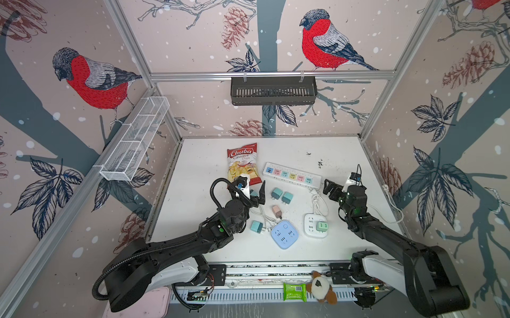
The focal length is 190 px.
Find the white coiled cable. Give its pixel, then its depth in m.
(268, 221), 0.858 m
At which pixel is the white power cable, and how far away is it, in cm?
(386, 186), 102.0 cm
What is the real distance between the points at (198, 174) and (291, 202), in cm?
52.3
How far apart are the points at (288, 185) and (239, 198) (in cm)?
38.1
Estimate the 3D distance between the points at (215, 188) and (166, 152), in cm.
79.1
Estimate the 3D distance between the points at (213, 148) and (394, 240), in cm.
95.9
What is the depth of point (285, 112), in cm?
115.5
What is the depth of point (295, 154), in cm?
114.0
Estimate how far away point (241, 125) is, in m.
1.221
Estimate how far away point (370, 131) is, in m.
1.201
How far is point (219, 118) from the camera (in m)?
1.183
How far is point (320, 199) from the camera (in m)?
0.946
